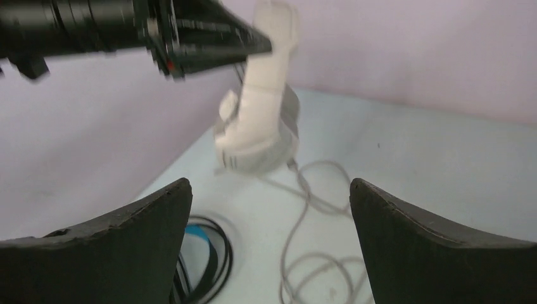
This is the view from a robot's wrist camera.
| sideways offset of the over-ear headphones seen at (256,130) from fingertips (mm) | left 14 |
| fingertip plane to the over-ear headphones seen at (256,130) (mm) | 108 |
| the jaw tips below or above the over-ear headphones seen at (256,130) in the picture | below |
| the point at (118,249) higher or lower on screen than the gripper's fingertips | lower |
